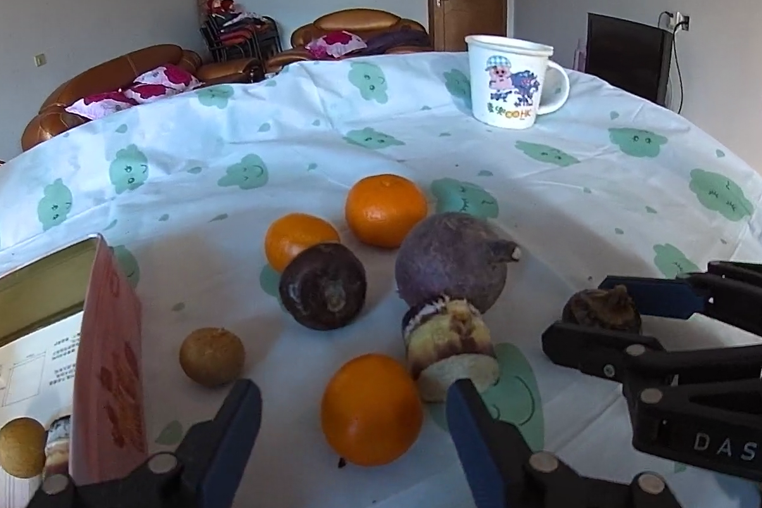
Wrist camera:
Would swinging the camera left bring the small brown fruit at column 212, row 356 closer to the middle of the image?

yes

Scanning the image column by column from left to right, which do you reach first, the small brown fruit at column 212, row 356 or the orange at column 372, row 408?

the small brown fruit

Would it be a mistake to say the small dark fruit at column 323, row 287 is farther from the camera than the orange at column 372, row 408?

no

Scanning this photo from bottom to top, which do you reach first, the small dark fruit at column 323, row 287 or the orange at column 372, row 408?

the orange

